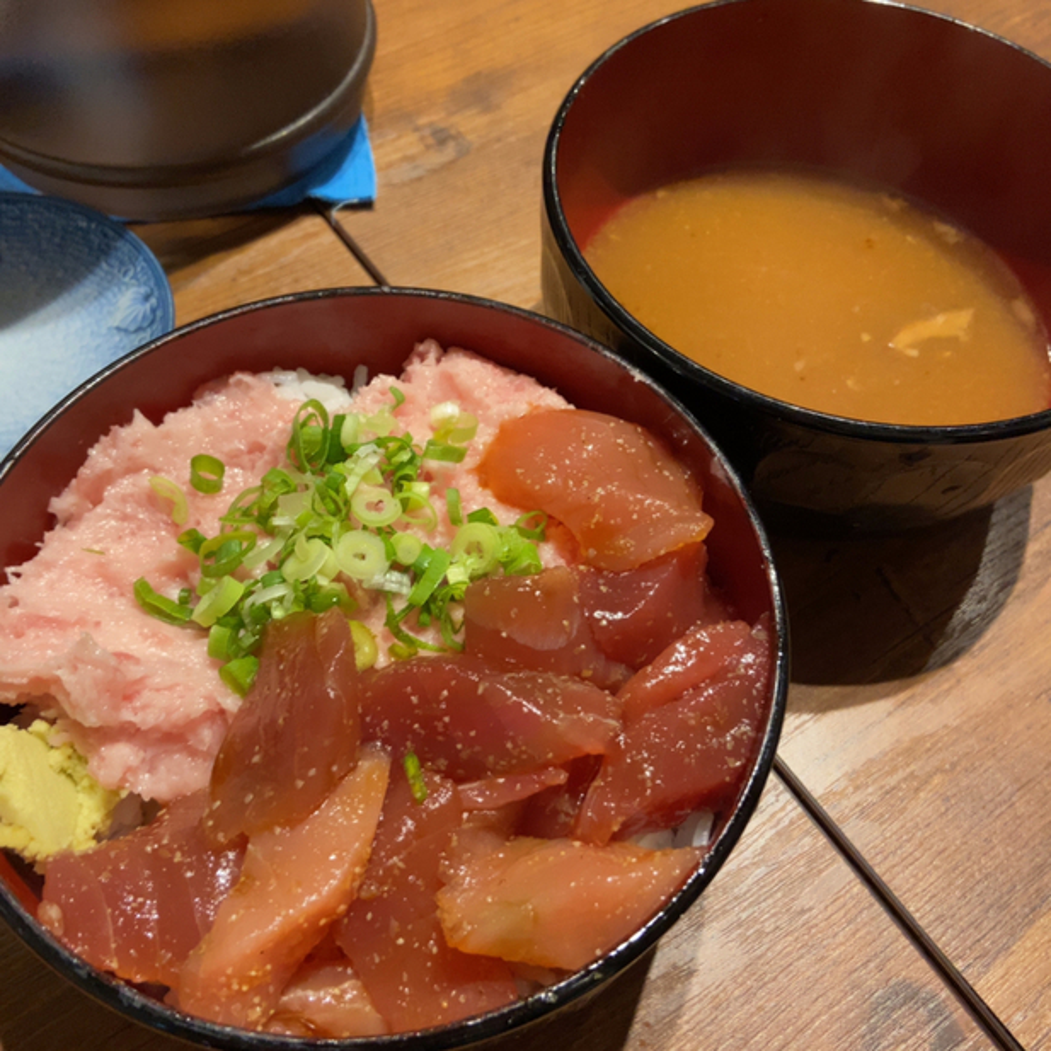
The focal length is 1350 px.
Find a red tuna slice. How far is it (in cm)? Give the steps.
Position in the image: (285, 901)
Edge pixels: (203, 1017), (387, 758)
Apparent span = sqrt((387 - 203)^2 + (1017 - 758)^2) = 318 px
Actual span ≈ 5.1 cm
Depth = focal length * actual span / apparent span = 1350 * 5.1 / 318 = 21.7 cm
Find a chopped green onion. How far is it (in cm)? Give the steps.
Position in the image: (344, 540)
Edge pixels: (137, 591), (545, 516)
Apparent span = sqrt((545 - 137)^2 + (591 - 516)^2) = 415 px
Actual span ≈ 7.8 cm
Depth = focal length * actual span / apparent span = 1350 * 7.8 / 415 = 25.4 cm
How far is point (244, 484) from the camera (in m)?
0.270
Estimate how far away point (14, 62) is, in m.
0.318
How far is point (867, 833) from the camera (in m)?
0.275
